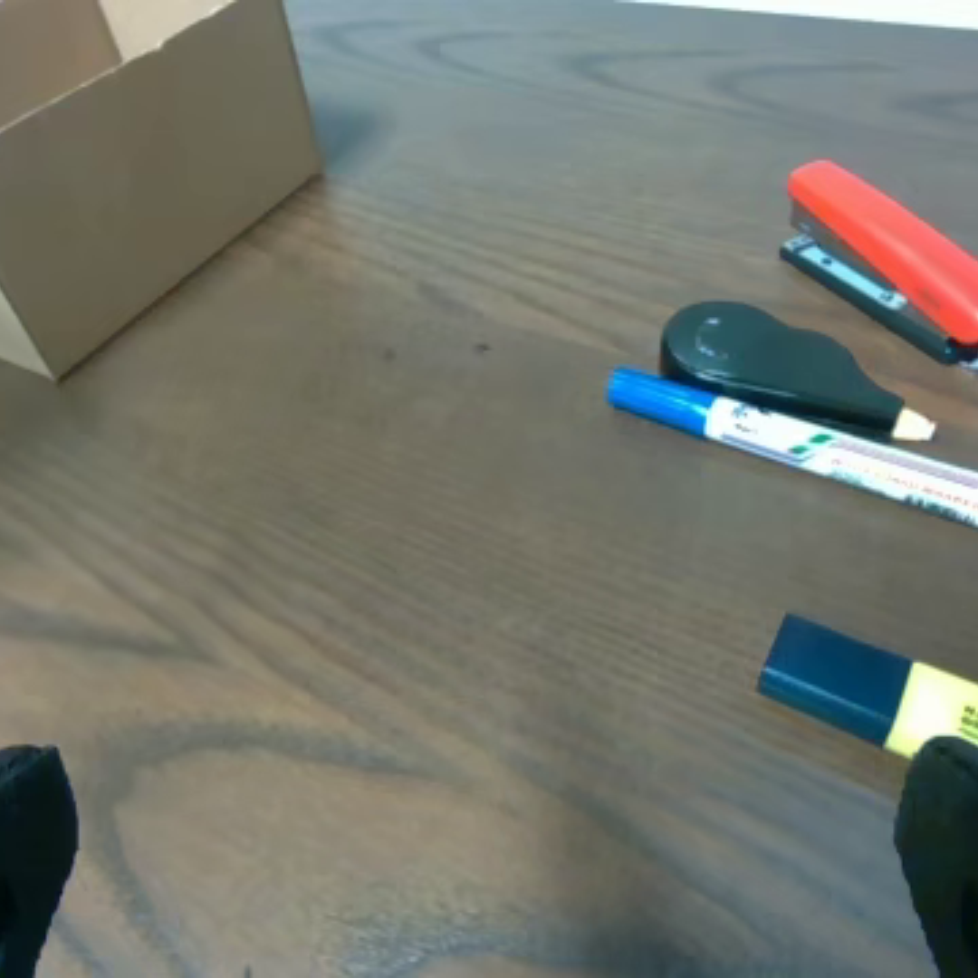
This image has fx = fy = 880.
Prompt: If the red stapler were pushed sideways toward the image's nearest edge, would it go left or right?
Response: right

Prompt: If a hook dragged the red stapler horizontally until it lined up with the picture's centre, would it move left or right?
Response: left

